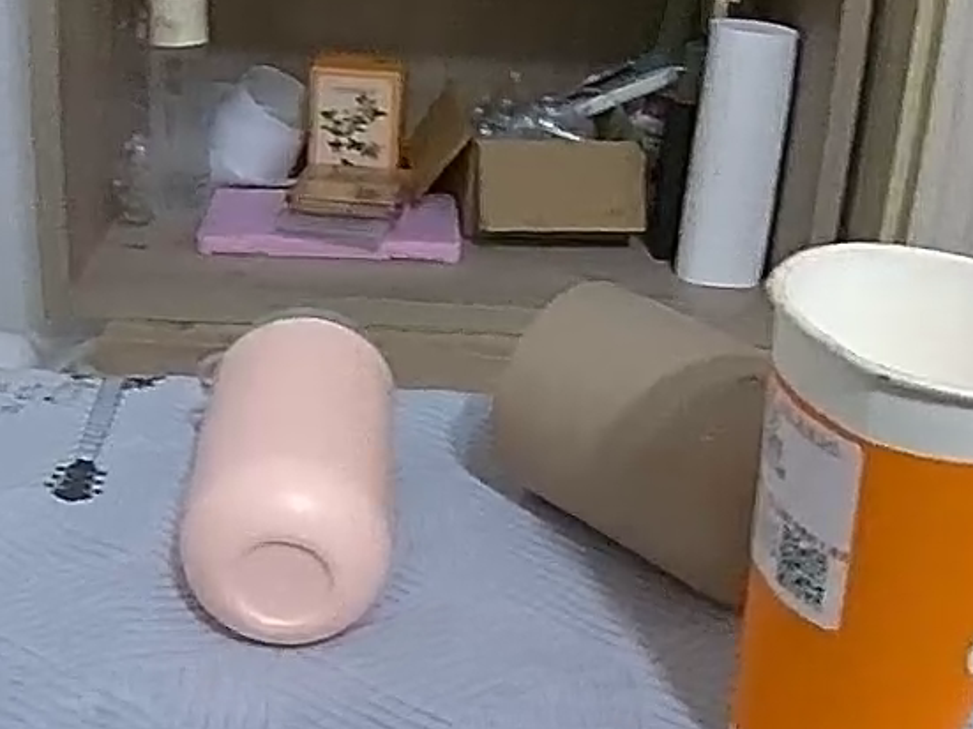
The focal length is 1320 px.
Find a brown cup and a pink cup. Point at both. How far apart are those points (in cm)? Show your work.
Brown cup: at (636, 445), depth ≈ 39.1 cm
Pink cup: at (292, 480), depth ≈ 35.6 cm
Difference in the image plane ≈ 10.0 cm
Depth difference = 39.1 - 35.6 = 3.5 cm
Straight-line distance = √(difference in the image plane² + depth difference²) = √(10.0² + 3.5²) = 10.6 cm
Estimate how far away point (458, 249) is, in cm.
87.2
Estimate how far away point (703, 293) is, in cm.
85.5
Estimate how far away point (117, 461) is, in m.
0.47
